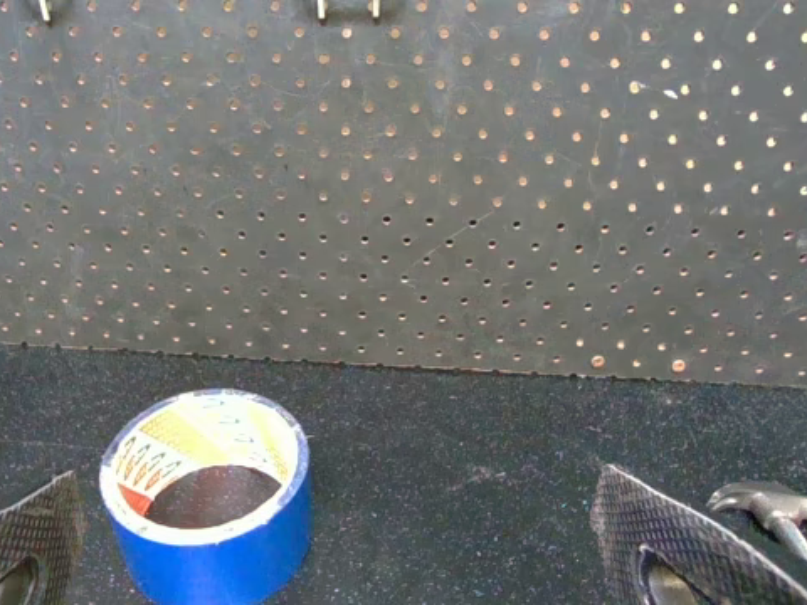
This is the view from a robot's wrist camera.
(1) How far are the fingers' ends from the hammer at (782, 506)?
A. 116.0 cm
B. 24.3 cm
C. 53.1 cm
Solution: B. 24.3 cm
(2) whats the distance gripper tips -> the tape at (209, 493)
A. 19.1 cm
B. 33.7 cm
C. 10.8 cm
D. 59.4 cm
Solution: A. 19.1 cm
